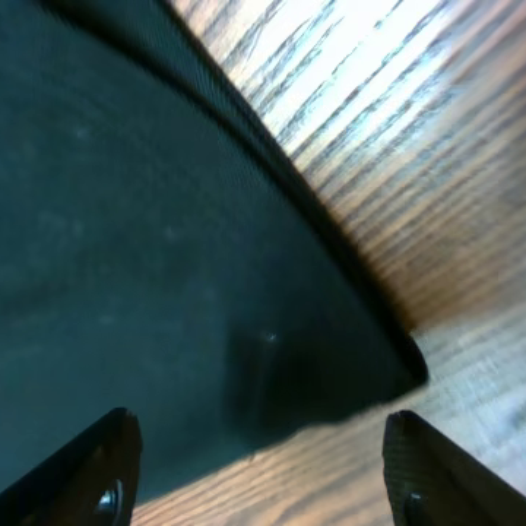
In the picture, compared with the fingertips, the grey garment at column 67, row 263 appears higher.
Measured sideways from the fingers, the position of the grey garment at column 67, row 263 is 5.8 centimetres left.
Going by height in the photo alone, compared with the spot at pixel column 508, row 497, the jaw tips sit higher.
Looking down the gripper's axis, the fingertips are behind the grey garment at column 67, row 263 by 5.7 centimetres.
